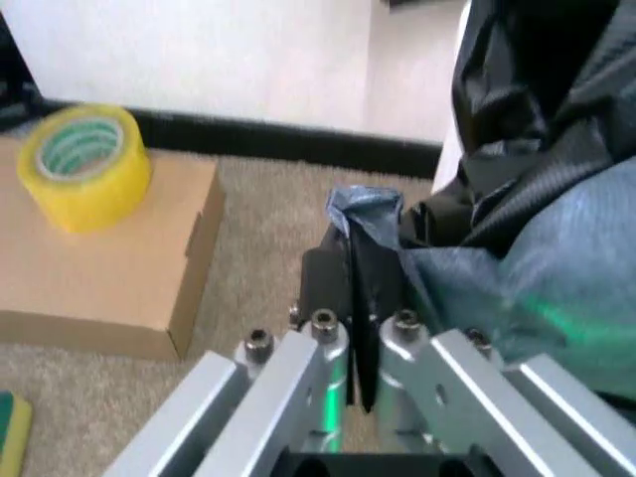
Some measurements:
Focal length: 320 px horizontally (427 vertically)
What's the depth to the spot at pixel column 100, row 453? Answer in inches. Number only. 11.9
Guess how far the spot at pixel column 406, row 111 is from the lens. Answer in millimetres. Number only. 466
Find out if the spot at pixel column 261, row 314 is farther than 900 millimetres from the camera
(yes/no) No
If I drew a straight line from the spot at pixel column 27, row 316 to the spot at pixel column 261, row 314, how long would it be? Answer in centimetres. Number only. 23.3
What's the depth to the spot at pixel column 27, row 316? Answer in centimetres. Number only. 31.9
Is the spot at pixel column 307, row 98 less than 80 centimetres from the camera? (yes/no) Yes
